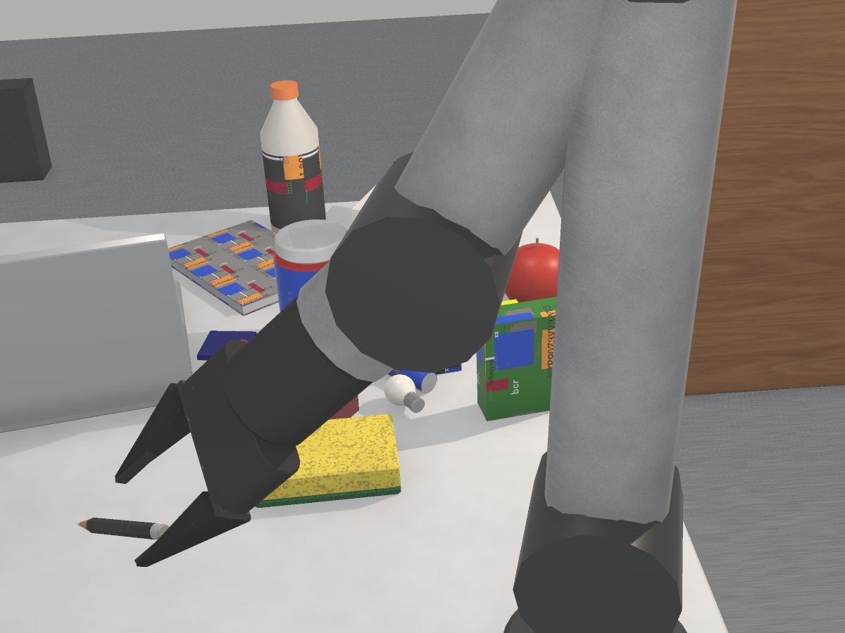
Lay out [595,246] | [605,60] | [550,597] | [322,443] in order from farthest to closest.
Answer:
[322,443] → [550,597] → [595,246] → [605,60]

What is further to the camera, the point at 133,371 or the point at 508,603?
the point at 133,371

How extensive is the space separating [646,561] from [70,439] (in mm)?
562

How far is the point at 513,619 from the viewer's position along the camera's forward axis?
0.691 metres

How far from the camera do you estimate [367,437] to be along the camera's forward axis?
88.0 centimetres

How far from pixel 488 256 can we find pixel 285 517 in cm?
38.0

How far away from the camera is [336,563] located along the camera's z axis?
793 millimetres

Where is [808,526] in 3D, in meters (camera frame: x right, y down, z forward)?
(0.716, 0.391, 2.047)

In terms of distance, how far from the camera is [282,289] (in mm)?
1010

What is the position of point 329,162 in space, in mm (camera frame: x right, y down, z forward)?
(-317, -528, 3766)

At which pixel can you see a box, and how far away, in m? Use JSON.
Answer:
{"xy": [517, 361], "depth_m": 0.917}

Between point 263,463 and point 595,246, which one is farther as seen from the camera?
point 263,463

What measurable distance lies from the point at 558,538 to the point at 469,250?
0.161 meters

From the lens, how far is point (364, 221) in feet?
1.778

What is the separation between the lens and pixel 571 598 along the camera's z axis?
591 millimetres

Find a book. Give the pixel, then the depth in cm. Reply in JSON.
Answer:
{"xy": [232, 266], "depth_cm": 119.4}

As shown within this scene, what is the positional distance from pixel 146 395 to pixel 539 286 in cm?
38.1

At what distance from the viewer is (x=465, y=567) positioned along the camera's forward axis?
784mm

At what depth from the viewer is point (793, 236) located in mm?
2256
